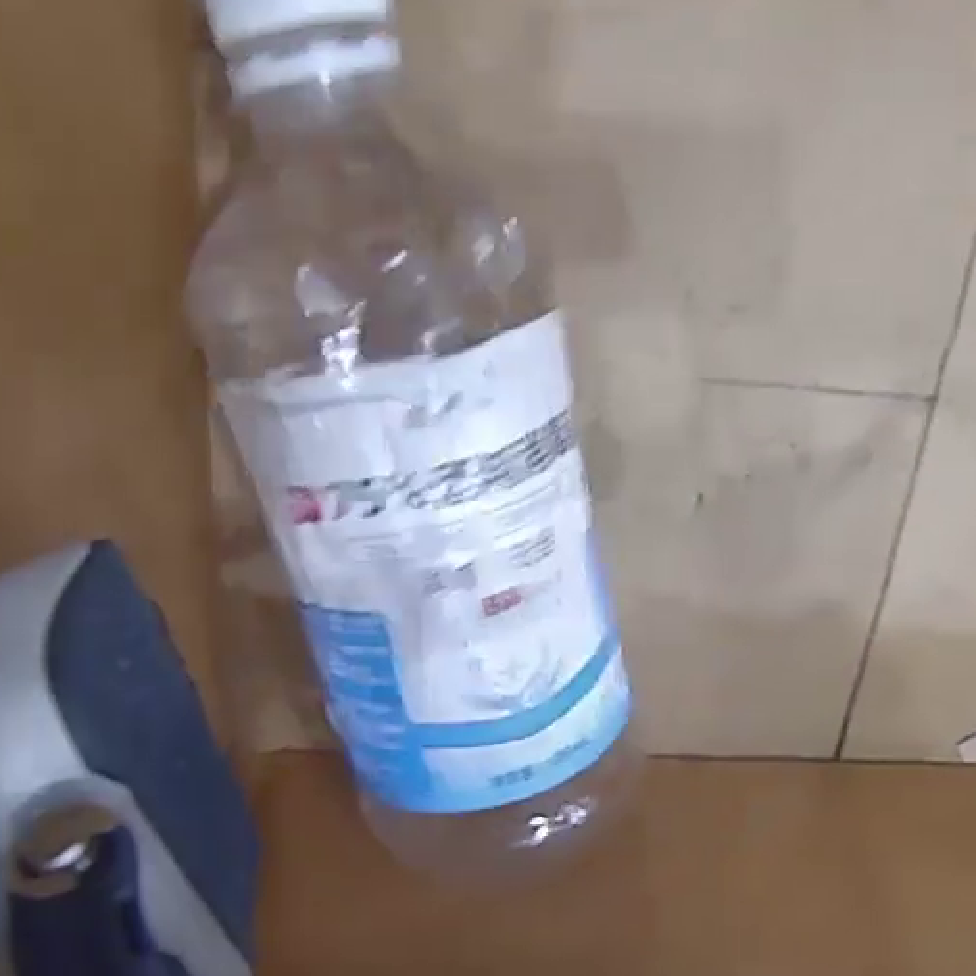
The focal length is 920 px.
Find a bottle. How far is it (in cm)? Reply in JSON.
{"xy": [379, 327], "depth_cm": 14.9}
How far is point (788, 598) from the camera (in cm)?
25.7
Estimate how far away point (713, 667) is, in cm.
26.3
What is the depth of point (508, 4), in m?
0.187
